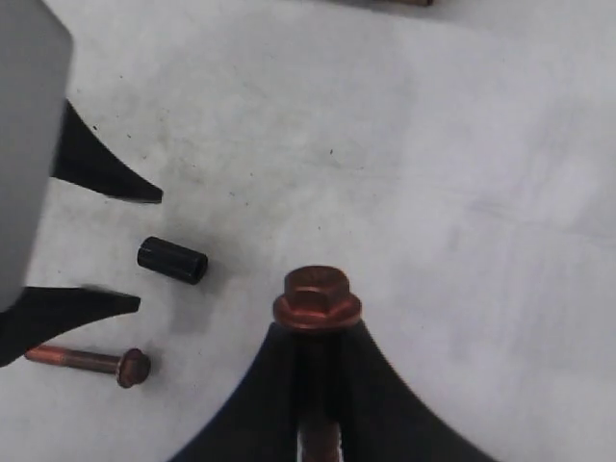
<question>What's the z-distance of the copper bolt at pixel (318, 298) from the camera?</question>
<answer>around 100 millimeters</answer>
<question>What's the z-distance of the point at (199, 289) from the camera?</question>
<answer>around 255 millimeters</answer>
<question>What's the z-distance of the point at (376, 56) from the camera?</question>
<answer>around 262 millimeters</answer>
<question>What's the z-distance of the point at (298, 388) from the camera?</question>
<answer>around 106 millimeters</answer>
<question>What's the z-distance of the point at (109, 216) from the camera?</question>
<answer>around 268 millimeters</answer>
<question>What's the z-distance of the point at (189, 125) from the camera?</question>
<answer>around 271 millimeters</answer>
